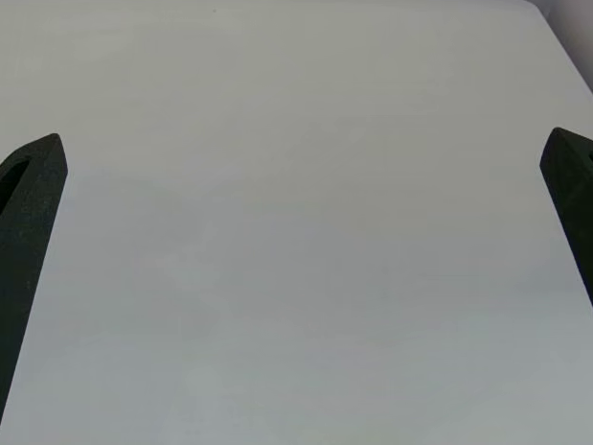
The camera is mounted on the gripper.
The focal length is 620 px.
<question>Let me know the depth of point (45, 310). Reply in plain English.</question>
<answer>The depth of point (45, 310) is 0.352 metres.</answer>
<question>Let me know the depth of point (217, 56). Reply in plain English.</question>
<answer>The depth of point (217, 56) is 0.560 metres.</answer>
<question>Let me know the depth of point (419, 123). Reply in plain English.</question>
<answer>The depth of point (419, 123) is 0.504 metres.</answer>
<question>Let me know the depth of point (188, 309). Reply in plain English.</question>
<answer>The depth of point (188, 309) is 0.360 metres.</answer>
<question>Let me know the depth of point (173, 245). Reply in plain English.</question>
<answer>The depth of point (173, 245) is 0.395 metres.</answer>
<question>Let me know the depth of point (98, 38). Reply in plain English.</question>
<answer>The depth of point (98, 38) is 0.571 metres.</answer>
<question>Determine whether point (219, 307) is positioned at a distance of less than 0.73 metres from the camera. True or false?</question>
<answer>True</answer>
